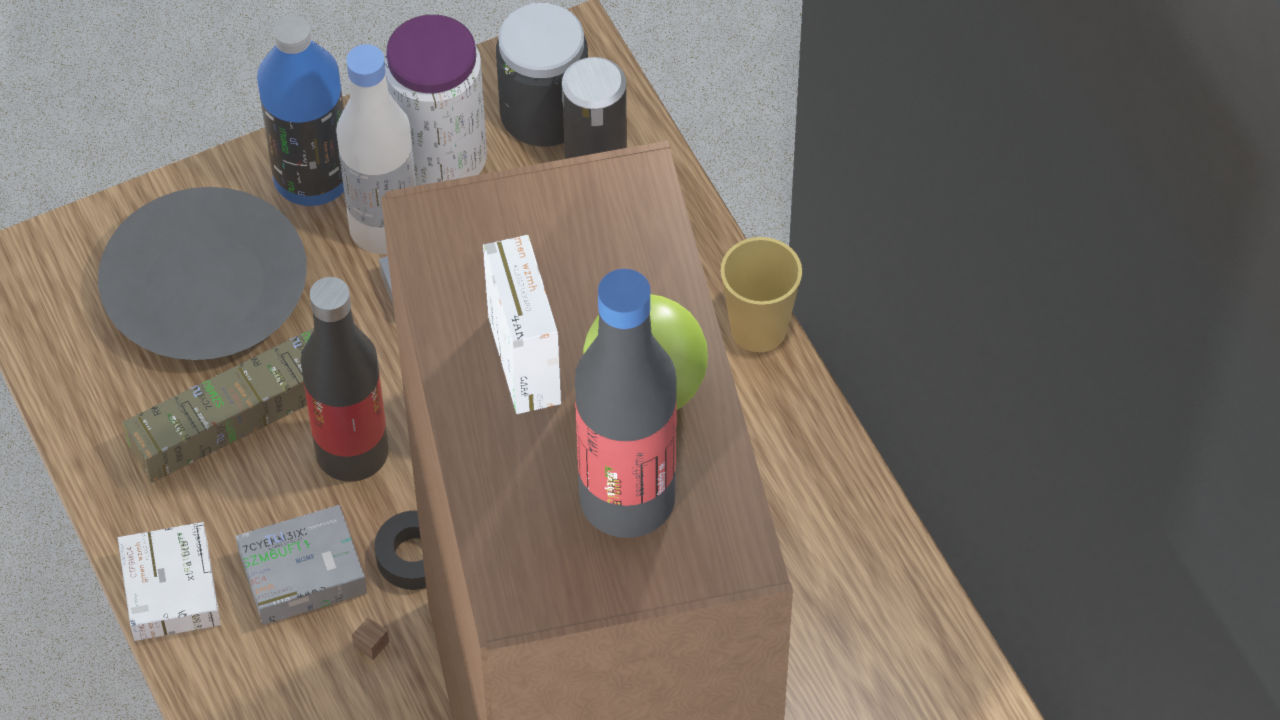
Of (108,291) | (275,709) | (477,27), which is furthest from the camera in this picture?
(477,27)

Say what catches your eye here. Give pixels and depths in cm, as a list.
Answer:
- jar [536, 70]: 293.1 cm
- bottle [626, 414]: 205.1 cm

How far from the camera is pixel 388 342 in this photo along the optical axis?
2917mm

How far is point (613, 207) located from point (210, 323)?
0.709 meters

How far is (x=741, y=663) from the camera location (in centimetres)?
221.7

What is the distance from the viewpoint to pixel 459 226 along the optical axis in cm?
229.7

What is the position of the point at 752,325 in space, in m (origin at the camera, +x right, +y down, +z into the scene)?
(0.092, -0.028, 2.867)

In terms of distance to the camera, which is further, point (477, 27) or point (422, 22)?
point (477, 27)

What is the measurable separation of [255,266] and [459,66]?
0.251 metres

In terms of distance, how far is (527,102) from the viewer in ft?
9.733

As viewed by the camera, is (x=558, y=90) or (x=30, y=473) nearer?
(x=558, y=90)

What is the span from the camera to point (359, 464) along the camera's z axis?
2.824m

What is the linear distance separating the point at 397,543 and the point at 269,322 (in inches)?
9.20

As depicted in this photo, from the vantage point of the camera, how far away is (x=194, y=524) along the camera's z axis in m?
2.794

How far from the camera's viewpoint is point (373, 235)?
2942 millimetres

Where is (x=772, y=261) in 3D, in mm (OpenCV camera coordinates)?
(109, -81, 2883)

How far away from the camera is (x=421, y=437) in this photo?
237.4 cm

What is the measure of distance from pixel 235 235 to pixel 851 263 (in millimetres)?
737
